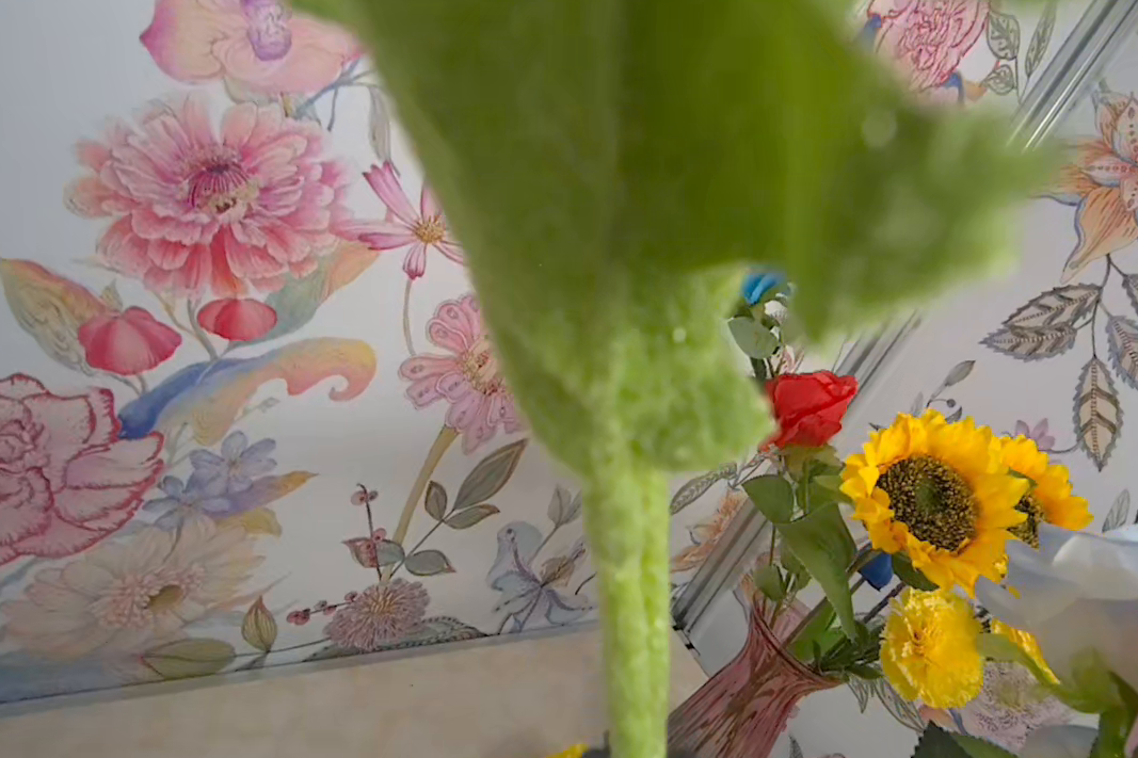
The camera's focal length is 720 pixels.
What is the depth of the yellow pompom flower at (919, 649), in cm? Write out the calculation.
True size: about 6.2 cm
Edges: (881, 649), (979, 649)
Size in the image = 979 - 881 = 98 px
Distance = focal length * true size / size in the image = 720 * 6.2 / 98 = 45.6 cm
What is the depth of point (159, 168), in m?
0.35
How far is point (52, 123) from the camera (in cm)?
31.6
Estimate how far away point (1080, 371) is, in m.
0.75
